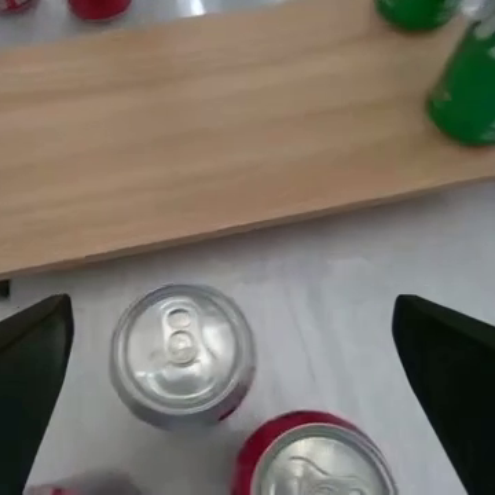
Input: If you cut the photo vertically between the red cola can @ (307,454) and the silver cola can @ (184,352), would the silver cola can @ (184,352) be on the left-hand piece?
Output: yes
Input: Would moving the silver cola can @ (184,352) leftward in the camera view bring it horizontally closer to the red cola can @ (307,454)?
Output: no
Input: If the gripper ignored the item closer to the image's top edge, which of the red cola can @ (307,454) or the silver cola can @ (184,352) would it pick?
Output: the red cola can
